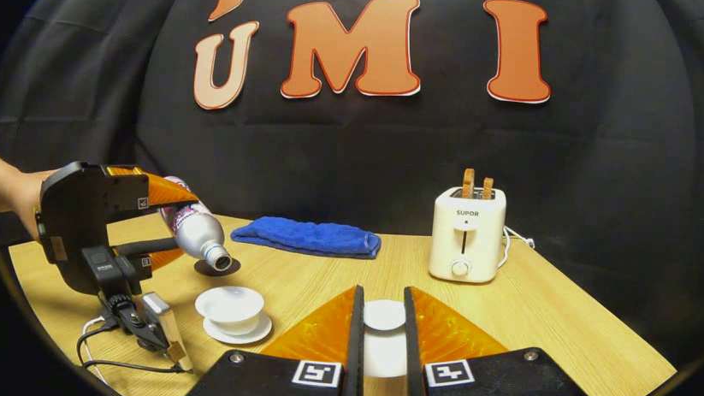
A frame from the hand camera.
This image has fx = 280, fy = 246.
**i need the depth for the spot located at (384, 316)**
The distance from the camera to the spot located at (384, 316) comes out to 0.124 m.

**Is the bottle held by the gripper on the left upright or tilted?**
The bottle is tilted, with its neck pointing downward.

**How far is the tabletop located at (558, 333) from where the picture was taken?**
The picture puts the tabletop located at (558, 333) at a depth of 0.220 m.

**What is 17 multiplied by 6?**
17 multiplied by 6 is 102.

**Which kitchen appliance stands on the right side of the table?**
Toaster

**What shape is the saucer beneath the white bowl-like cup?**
The saucer is round.

